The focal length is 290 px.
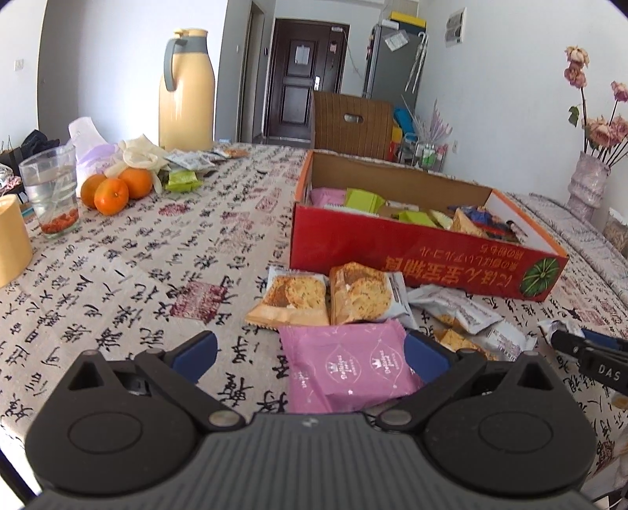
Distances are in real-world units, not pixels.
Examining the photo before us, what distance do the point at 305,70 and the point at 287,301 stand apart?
16.157 ft

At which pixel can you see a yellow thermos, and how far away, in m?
(187,90), 0.534 m

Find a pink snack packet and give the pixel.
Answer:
(349,365)

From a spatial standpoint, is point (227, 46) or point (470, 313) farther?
point (227, 46)

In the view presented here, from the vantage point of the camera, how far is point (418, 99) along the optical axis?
2.639 m

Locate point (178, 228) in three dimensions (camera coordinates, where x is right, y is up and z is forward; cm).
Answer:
(-16.1, 3.9, 32.8)

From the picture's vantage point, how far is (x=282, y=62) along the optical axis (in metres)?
3.957

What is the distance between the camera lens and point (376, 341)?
190mm

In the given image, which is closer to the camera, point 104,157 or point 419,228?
point 419,228

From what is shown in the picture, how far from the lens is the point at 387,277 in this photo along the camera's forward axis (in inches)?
9.71

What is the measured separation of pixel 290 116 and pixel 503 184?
13.038ft

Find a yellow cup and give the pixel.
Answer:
[10,239]

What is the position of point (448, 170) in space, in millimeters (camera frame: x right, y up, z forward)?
(1020, 674, 1941)

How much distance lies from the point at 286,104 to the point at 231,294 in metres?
4.847

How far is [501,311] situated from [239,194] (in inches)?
15.32

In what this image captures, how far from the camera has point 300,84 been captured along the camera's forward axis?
4.159 metres

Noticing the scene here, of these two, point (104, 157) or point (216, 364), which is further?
point (104, 157)

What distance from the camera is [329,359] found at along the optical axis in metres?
0.178

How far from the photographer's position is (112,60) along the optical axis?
6.624ft

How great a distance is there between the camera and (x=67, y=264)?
23.9 cm

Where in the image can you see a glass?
[51, 196]
